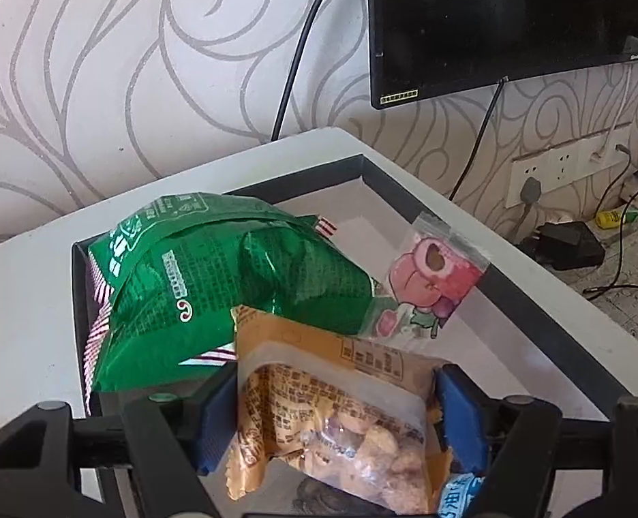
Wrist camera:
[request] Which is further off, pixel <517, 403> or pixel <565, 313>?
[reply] Pixel <565, 313>.
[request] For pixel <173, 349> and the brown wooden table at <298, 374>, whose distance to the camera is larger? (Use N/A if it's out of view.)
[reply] N/A
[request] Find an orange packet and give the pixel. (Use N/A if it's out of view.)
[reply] <337, 408>
